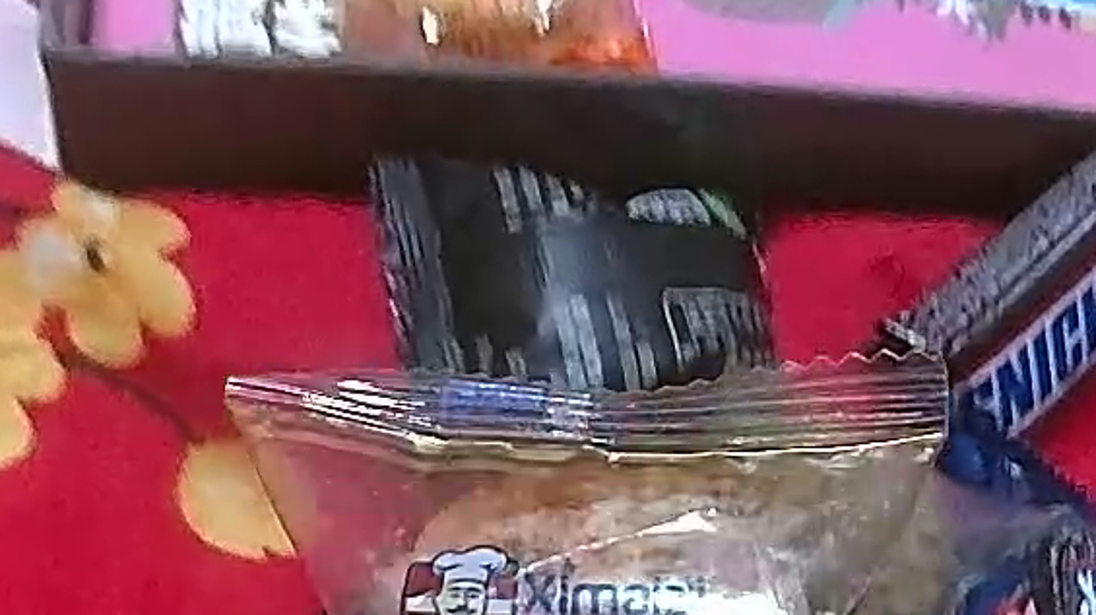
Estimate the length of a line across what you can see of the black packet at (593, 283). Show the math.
Physical size: about 5.0 cm
Endpoints: (382, 262), (762, 300)
Size in pixels = sqrt((762 - 382)^2 + (300 - 262)^2) = 382 px
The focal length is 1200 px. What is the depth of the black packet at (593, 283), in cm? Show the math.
Depth = focal length * physical size / size in pixels = 1200 * 5.0 / 382 = 15.7 cm
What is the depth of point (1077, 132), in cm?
19.4
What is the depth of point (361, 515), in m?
0.10
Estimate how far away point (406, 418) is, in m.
0.10
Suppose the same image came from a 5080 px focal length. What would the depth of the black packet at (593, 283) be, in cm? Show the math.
Depth = focal length * physical size / size in pixels = 5080 * 5.0 / 382 = 66.5 cm
